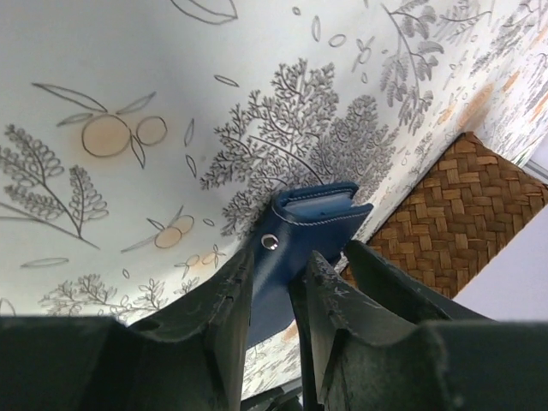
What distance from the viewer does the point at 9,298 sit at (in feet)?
0.312

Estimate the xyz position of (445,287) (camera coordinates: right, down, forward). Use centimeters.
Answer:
(13.1, 6.2, 27.5)

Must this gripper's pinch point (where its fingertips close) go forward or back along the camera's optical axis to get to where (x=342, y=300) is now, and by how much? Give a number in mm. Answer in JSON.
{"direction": "back", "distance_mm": 59}

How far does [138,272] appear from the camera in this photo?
125mm

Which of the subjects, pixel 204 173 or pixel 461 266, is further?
pixel 461 266

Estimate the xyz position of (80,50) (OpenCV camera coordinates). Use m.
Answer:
(-0.036, -0.029, 0.068)

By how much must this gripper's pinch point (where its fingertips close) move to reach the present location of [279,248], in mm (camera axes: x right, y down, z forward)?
(1, -2, 9)

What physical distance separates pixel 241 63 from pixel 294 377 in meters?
0.556

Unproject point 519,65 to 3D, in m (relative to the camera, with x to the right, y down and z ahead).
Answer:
(0.188, -0.107, 0.275)

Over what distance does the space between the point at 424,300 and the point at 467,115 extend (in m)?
0.157

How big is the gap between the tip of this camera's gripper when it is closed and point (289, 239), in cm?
1.1

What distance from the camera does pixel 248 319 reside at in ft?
0.409

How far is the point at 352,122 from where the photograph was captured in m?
0.157

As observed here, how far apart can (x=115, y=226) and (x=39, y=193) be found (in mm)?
24

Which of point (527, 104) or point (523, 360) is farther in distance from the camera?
point (527, 104)

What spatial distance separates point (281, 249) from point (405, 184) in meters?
0.155

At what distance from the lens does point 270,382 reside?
445 millimetres

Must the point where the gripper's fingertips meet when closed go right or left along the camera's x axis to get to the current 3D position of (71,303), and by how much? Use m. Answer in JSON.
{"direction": "left", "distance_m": 0.063}

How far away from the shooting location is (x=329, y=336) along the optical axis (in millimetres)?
77

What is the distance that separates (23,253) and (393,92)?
0.149 metres

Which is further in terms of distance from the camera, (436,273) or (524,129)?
(524,129)

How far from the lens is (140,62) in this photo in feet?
0.254

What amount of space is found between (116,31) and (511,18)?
8.71 inches

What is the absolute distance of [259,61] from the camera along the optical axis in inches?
3.89

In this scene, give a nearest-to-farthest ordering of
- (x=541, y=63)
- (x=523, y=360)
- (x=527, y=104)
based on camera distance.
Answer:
(x=523, y=360), (x=541, y=63), (x=527, y=104)

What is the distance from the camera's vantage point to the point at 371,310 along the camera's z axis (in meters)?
0.083

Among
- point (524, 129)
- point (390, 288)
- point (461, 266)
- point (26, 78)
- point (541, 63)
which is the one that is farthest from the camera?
point (524, 129)
